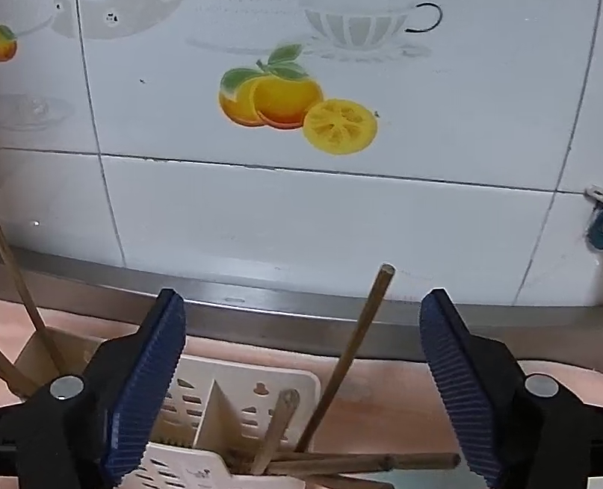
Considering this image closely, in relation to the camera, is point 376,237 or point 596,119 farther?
point 376,237

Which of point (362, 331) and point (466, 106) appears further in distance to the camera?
point (466, 106)

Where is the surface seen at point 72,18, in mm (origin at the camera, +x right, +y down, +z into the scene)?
(-154, -146, 252)

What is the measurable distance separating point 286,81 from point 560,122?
0.178 metres

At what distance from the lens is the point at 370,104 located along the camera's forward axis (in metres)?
0.267

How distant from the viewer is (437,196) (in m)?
0.301

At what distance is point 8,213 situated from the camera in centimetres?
37.2

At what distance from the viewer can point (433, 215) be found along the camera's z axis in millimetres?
310

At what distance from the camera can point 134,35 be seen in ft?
0.841

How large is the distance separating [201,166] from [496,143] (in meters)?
0.199

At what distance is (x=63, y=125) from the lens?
30.4 cm

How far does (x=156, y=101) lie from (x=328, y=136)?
11.6 cm

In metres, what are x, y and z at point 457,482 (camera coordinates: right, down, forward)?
(0.132, 0.209, 0.343)

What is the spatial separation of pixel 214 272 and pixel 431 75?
0.743 ft

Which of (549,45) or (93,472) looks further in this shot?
(549,45)

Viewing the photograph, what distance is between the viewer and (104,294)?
14.62 inches

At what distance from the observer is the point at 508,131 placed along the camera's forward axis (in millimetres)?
264

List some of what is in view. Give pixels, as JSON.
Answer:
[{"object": "caddy", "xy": [226, 466]}]
